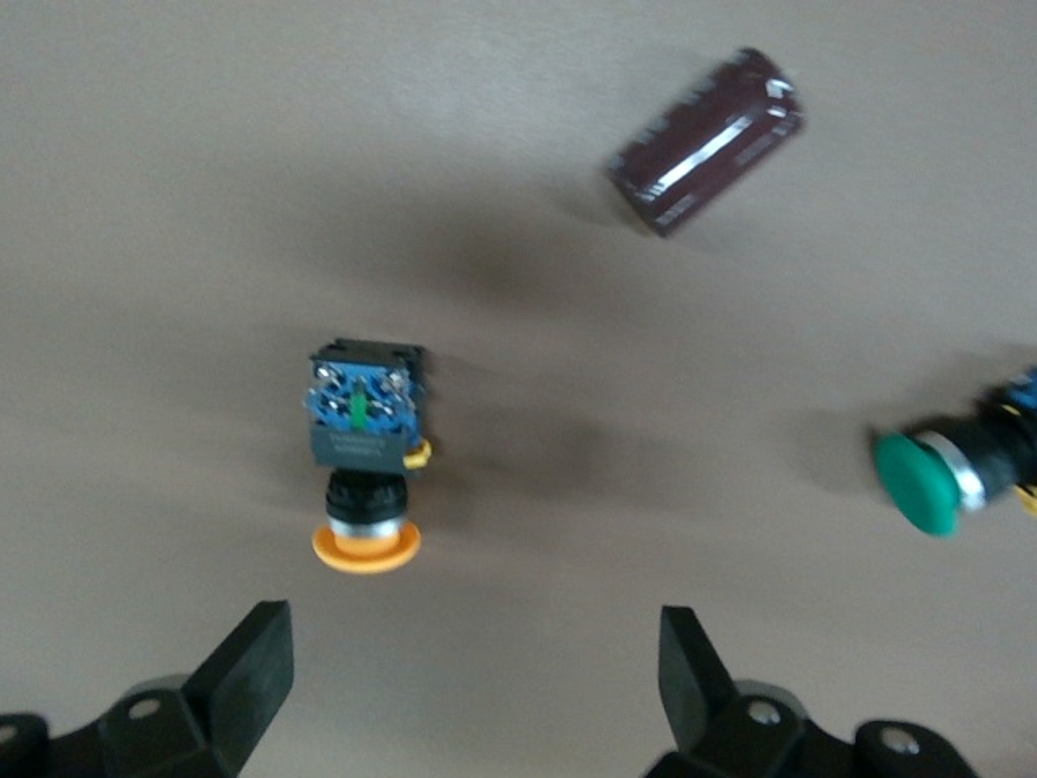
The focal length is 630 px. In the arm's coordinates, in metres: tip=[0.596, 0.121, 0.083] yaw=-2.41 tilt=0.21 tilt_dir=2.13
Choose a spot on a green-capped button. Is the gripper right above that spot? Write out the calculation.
Green-capped button: at (919, 482)
Where the gripper would land: (500, 474)
Gap right in the image ≈ 0.147 m
Gap up in the image ≈ 0.009 m
Image right, in the arm's axes = (cos(yaw), sin(yaw)) = (cos(-2.41), sin(-2.41)) = (-0.744, -0.668)
Image up, in the arm's axes = (-sin(yaw), cos(yaw)) = (0.668, -0.744)
Move = gap right × image right + gap up × image up = 0.147 × (-0.744, -0.668) + 0.009 × (0.668, -0.744) = (-0.103, -0.105) m
Target = tip + move = (0.596, 0.121) + (-0.103, -0.105) = (0.493, 0.016) m
Distance to move = √((-0.103)² + (-0.105)²) = 0.147 m
Lined up (within 0.02 m)? 0.147 ≥ 0.02, so no
